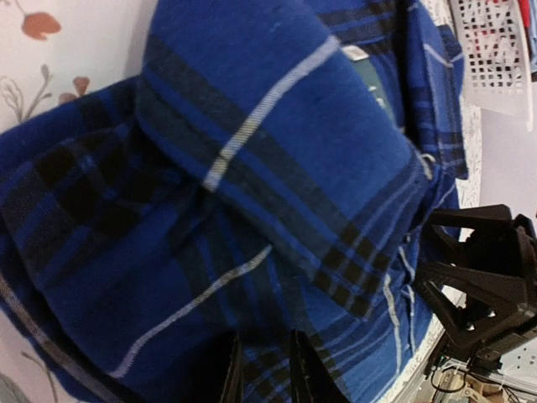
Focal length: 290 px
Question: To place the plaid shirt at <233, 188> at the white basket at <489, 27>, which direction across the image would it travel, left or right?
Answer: right

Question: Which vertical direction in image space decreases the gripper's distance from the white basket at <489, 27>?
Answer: up

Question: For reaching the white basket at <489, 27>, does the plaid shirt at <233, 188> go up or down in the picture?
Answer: up

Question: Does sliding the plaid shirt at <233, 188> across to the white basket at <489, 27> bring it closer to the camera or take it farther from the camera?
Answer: farther

